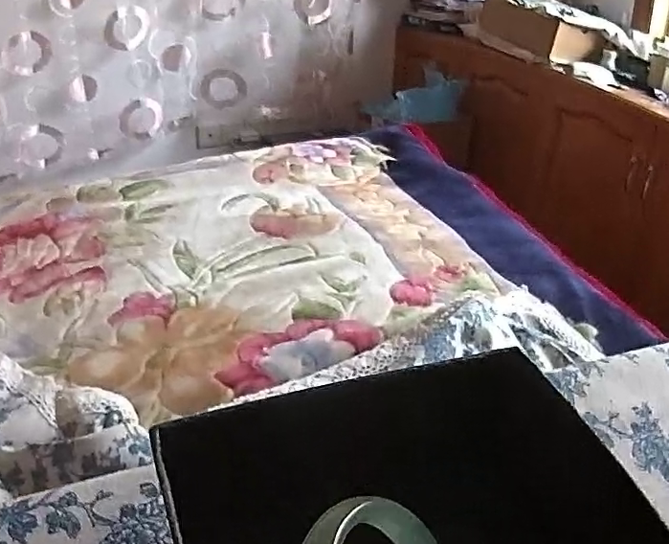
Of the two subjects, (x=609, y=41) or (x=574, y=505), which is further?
(x=609, y=41)

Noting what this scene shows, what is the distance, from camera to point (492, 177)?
1.82m

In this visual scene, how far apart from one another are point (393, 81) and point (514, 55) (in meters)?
0.63

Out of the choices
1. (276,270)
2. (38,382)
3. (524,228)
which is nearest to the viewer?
(38,382)

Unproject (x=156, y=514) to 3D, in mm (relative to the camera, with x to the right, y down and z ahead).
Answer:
(-64, 84, 190)

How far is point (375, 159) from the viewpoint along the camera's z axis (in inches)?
52.02

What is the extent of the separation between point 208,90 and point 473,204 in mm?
1130

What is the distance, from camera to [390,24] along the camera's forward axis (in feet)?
6.81

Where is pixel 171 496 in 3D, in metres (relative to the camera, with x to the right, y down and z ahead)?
(-0.041, 0.055, 0.136)

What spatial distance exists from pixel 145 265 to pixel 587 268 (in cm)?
116.9

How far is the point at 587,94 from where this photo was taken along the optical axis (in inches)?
56.42

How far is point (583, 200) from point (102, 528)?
1560mm

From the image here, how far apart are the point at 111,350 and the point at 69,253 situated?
32.1 centimetres

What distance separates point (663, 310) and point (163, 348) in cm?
120.7

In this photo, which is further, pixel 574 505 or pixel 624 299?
pixel 624 299

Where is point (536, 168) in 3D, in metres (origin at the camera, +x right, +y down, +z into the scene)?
(0.579, -0.328, 1.645)

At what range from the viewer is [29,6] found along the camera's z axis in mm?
1500

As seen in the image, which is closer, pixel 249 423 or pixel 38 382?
pixel 249 423

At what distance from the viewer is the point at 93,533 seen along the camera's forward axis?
7.13 inches

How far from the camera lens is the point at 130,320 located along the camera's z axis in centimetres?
75.0

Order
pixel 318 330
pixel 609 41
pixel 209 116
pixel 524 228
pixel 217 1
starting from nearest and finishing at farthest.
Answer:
pixel 318 330
pixel 524 228
pixel 609 41
pixel 217 1
pixel 209 116

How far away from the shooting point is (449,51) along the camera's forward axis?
1.88 metres

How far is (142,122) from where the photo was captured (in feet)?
6.11
